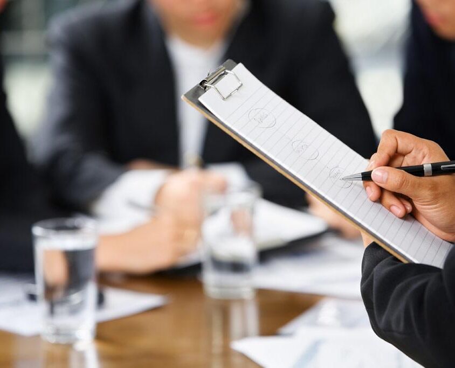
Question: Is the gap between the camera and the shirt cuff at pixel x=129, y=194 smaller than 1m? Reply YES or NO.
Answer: NO.

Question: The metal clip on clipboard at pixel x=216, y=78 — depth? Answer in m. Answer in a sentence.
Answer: Looking through the camera, the metal clip on clipboard at pixel x=216, y=78 is about 0.99m away.

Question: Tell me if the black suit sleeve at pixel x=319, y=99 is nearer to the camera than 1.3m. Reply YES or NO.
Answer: NO.

